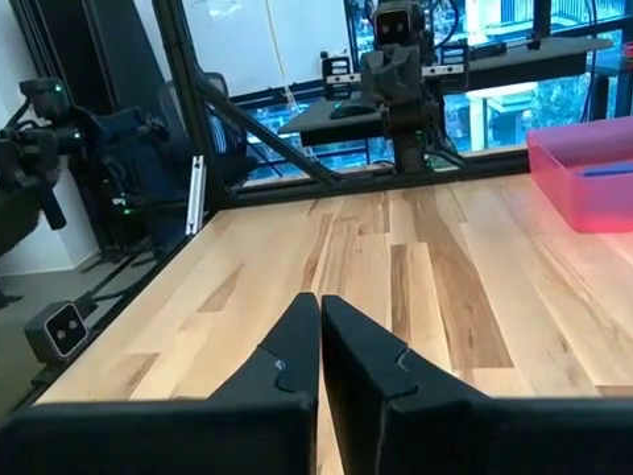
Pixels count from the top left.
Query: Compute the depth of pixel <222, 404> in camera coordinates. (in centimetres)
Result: 3.6 centimetres or so.
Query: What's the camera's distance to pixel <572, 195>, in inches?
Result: I'd estimate 19.2 inches.
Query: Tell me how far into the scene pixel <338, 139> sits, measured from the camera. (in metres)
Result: I'd estimate 1.145 metres.
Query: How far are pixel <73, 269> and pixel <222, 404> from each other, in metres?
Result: It's about 3.396 metres.
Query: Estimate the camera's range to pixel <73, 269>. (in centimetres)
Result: Somewhere near 294.9 centimetres.
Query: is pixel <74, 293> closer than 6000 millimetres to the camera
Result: yes
